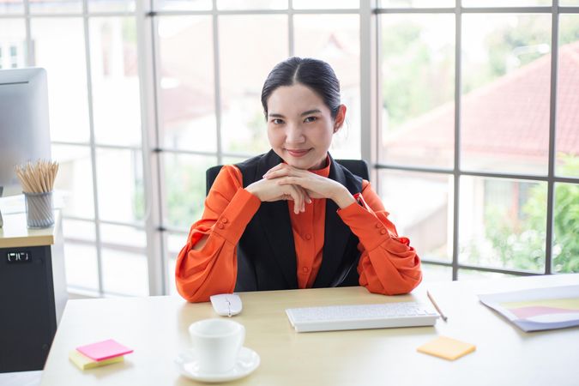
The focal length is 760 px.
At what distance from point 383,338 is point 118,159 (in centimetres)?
989

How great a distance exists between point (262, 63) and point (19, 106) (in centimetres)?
706

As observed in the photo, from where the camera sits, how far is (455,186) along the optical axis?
2.88 metres

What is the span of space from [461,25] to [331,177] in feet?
3.16

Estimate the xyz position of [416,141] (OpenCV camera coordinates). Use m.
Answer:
(1.68, -0.69, 10.02)

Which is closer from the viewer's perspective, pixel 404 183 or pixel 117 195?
pixel 117 195

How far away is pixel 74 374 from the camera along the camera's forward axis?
1.48 metres

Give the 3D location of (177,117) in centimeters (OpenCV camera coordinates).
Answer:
(-145, -99, 984)

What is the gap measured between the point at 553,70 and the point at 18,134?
1836 millimetres

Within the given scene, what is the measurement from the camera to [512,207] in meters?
3.37

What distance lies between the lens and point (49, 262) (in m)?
2.47

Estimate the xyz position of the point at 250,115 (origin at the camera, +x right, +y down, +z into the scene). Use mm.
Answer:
(-534, -1074, 10500)

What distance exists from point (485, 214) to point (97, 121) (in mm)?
2042

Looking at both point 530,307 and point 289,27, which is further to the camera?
point 289,27

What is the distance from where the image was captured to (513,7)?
8.79 feet

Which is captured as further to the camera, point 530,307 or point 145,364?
point 530,307

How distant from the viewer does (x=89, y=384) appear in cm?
143

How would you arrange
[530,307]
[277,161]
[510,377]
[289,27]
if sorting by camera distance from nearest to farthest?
[510,377] → [530,307] → [277,161] → [289,27]

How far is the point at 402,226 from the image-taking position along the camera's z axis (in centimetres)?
1079

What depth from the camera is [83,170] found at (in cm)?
461

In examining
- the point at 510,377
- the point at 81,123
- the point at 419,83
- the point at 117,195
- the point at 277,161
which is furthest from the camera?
the point at 419,83

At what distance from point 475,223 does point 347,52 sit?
142 inches

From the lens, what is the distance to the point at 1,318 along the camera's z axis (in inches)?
98.3
